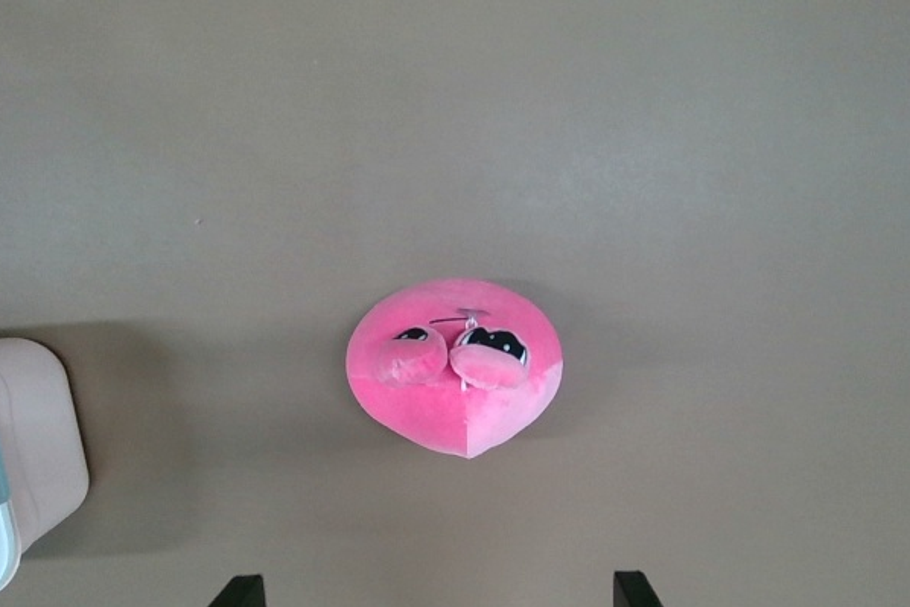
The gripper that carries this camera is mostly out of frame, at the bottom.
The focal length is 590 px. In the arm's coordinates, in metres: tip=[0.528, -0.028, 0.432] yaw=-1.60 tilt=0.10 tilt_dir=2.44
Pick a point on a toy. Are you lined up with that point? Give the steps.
Toy: at (457, 367)
Where the gripper would land: (483, 382)
Offset right in the image ≈ -0.018 m
Offset up in the image ≈ 0.009 m
Image right, in the arm's axes = (cos(yaw), sin(yaw)) = (cos(-1.60), sin(-1.60)) = (-0.029, -1.000)
Image up, in the arm's axes = (-sin(yaw), cos(yaw)) = (1.000, -0.029)
Move = offset right * image right + offset up * image up = -0.018 * (-0.029, -1.000) + 0.009 * (1.000, -0.029) = (0.010, 0.018) m
Target = tip + move = (0.528, -0.028) + (0.010, 0.018) = (0.538, -0.010) m
Length of the move = sqrt(0.010^2 + 0.018^2) = 0.021 m
Lined up (within 0.02 m)? 0.021 >= 0.02, so no
